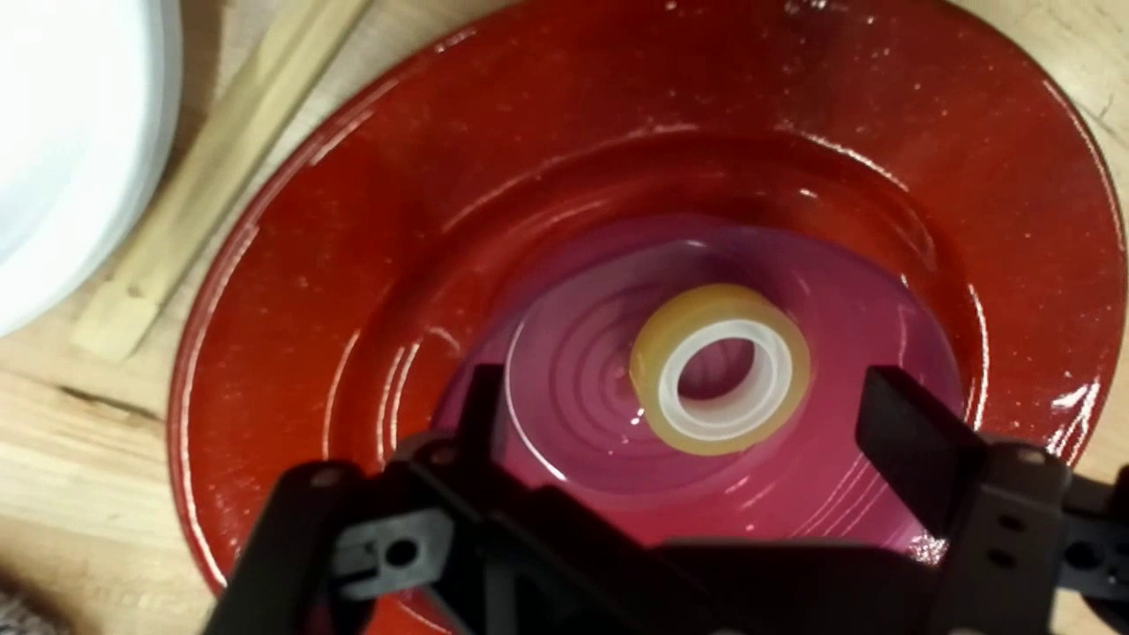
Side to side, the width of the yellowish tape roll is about 0.046 m.
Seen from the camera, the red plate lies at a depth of 0.150 m.
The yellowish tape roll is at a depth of 0.179 m.
